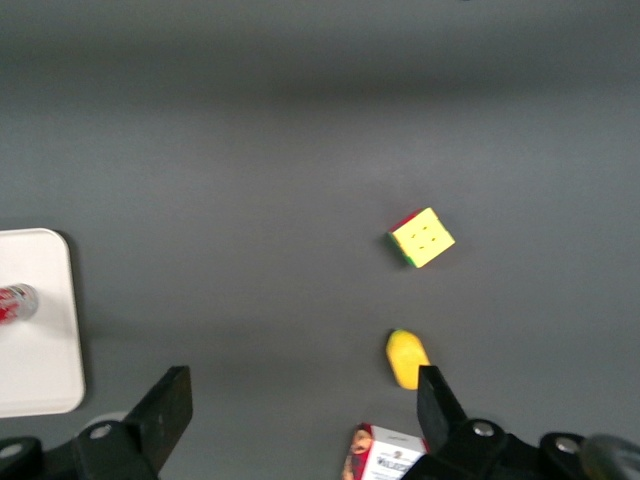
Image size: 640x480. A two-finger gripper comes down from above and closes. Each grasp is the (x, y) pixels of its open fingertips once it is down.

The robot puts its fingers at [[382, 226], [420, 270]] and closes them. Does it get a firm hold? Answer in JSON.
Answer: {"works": true}

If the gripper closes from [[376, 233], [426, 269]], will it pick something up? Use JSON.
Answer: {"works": true}

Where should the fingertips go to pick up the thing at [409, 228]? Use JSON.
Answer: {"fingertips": [[392, 254], [441, 219]]}

